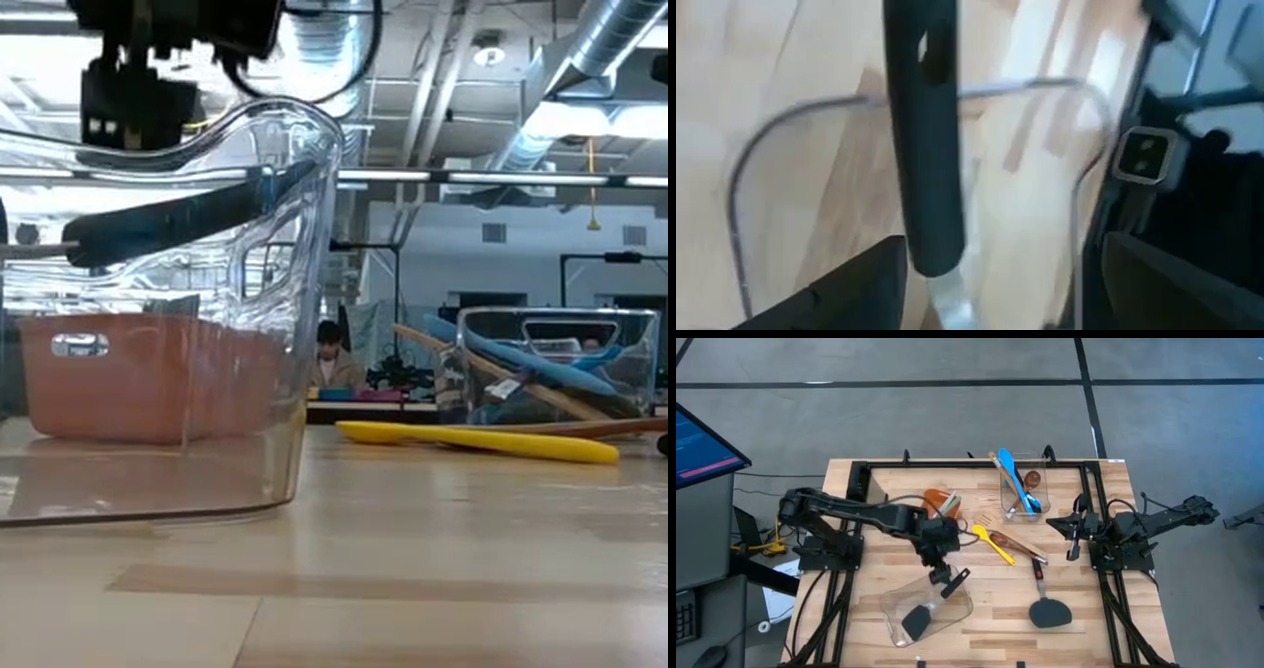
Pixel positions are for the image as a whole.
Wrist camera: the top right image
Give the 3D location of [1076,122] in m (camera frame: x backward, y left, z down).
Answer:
(-0.343, -0.083, -0.033)

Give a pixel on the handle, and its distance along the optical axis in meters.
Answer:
(926,135), 0.128 meters

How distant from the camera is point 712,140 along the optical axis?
20.0 cm

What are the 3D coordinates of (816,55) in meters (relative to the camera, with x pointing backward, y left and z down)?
(-0.224, 0.078, -0.056)

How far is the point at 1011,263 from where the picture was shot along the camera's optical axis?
321 mm

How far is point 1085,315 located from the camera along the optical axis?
14.96 inches

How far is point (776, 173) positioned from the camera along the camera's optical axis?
218 mm

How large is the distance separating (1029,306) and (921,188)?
234 mm

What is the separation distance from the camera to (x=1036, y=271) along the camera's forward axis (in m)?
0.34

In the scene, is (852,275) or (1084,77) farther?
(1084,77)

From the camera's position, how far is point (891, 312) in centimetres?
8.8

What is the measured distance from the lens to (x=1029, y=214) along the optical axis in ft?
1.07

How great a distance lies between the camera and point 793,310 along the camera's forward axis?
6.6 centimetres

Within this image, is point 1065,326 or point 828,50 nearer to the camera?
point 828,50

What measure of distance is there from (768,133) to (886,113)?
64mm

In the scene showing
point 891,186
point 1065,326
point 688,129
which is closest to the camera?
point 688,129

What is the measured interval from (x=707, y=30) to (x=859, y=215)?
0.382 feet

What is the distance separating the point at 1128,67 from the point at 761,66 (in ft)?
0.95
